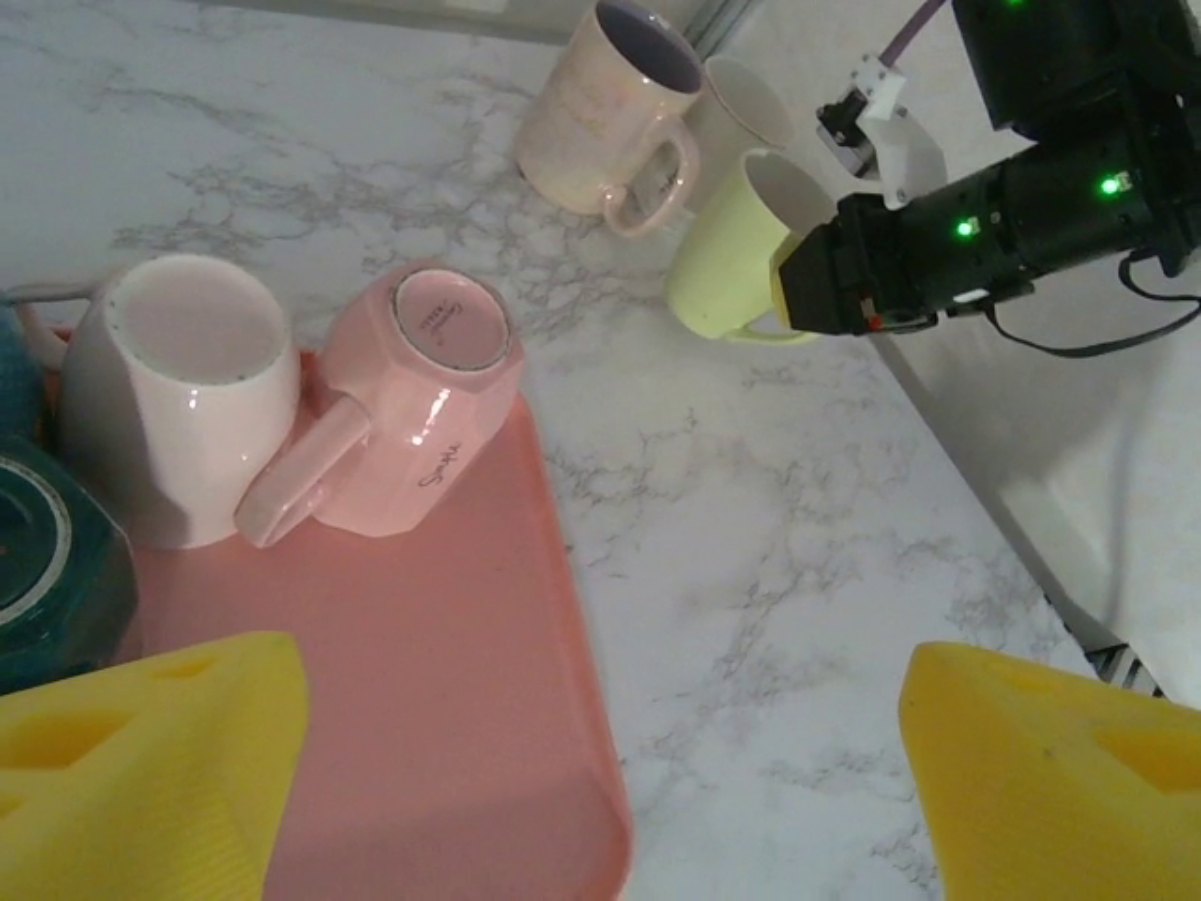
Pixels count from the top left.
- If this scene were split into depth-ordered layers for compositing, would the layer for the whitish-pink mug located at column 188, row 385 sit below the layer for the pale yellow mug located at column 729, row 254?
A. no
B. yes
- A
- Should someone behind the camera, looking the same way, grab the pink tray located at column 413, row 714 with their left or right hand to avoid reaching across their body?
A. left
B. right
- A
- With pixel rows counted downward from the top edge, which has the larger row number, the speckled pink mug located at column 597, row 104 or the teal mug located at column 47, row 564?
A. the speckled pink mug
B. the teal mug
- B
- With image x growing to the right, if the target is the whitish-pink mug located at column 188, row 385 and the gripper is at the speckled pink mug located at column 597, row 104, is the error (target x minus gripper x) positive or negative?
A. negative
B. positive
- A
- In a depth map where nearer surfaces are rendered brighter, which of the whitish-pink mug located at column 188, row 385 or the speckled pink mug located at column 597, row 104 would appear brighter?
A. the speckled pink mug
B. the whitish-pink mug
- B
